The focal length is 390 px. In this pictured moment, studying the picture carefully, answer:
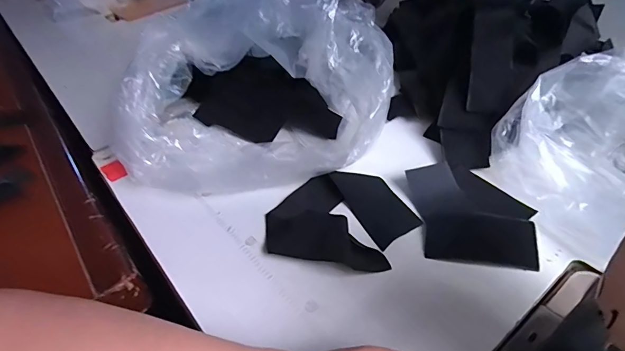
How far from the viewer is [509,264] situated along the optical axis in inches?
14.19

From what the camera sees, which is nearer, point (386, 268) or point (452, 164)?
point (386, 268)

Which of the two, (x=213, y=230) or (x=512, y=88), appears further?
(x=512, y=88)

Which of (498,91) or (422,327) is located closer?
(422,327)

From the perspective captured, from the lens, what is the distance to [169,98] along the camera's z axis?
52.0 cm

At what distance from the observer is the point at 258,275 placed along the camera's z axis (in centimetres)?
38.3

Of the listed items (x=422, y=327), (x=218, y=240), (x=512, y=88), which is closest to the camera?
(x=422, y=327)

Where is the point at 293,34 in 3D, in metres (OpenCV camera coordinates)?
(-0.022, -0.166, 0.461)

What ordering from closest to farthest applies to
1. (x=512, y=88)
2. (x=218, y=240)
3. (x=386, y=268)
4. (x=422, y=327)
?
(x=422, y=327) → (x=386, y=268) → (x=218, y=240) → (x=512, y=88)

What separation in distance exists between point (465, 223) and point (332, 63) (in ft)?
0.729

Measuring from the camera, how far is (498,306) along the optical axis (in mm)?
331

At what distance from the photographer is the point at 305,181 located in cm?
45.7

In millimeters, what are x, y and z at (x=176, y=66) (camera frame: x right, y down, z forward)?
(-178, -143, 517)

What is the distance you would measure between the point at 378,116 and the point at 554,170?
0.612 feet

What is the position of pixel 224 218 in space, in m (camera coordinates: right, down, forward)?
(-0.098, 0.048, 0.442)

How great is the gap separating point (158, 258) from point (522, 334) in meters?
0.348

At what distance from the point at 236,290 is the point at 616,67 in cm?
44.3

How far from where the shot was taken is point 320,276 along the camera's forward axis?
0.362 m

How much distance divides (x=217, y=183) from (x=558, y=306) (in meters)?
0.364

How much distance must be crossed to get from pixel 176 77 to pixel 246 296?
29.7 cm

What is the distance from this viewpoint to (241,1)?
0.466m

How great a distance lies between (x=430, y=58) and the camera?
1.911 feet

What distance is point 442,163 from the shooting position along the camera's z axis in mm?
448
